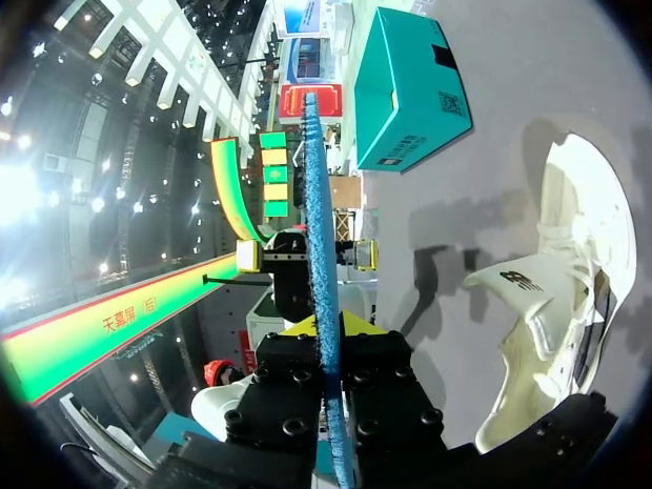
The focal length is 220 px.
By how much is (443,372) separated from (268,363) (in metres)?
0.461

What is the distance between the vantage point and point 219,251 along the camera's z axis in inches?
304.90

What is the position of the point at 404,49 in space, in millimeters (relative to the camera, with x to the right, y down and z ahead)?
(131, -326, 251)

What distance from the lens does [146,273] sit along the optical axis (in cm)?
439.8

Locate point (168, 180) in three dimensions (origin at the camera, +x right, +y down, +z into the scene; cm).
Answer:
(-447.1, -173.0, 497.9)

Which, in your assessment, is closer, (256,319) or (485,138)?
(485,138)

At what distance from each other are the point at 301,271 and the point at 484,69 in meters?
0.406

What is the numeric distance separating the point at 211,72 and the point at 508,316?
8.815 m

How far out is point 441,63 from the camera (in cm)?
25.6

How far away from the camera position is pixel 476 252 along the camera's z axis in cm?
30.2

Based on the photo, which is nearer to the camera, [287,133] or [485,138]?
[485,138]

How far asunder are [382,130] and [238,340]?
333.93 inches

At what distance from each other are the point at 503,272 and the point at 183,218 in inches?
287.00

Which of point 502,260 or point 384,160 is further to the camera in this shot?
point 384,160

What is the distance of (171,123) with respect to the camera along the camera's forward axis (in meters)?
4.545

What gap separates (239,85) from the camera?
21.307 ft

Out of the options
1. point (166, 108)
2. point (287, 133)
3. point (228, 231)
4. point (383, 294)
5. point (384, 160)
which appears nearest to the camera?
point (384, 160)

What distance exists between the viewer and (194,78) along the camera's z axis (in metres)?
4.525

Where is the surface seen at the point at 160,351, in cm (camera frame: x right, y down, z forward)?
(-461.6, 306.8, 440.5)

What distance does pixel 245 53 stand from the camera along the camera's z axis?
5917 millimetres

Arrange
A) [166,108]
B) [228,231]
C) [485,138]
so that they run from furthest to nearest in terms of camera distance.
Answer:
[228,231] > [166,108] > [485,138]

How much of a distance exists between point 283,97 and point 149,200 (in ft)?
17.260

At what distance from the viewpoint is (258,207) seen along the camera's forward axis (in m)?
7.590
